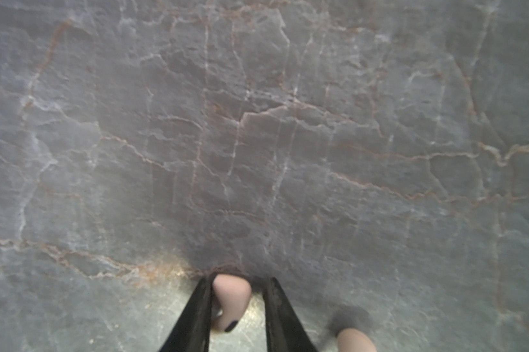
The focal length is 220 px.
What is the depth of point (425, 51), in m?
0.08
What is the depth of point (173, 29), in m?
0.08
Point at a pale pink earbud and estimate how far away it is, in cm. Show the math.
Location: (231, 287)
Edge pixels: (231, 275), (233, 328)
Size in pixels = sqrt((233 - 231)^2 + (328 - 275)^2) = 53 px
Real size ≈ 2.2 cm
Distance from the camera = focal length * real size / size in pixels = 220 * 2.2 / 53 = 9.1 cm
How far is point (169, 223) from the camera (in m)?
0.09
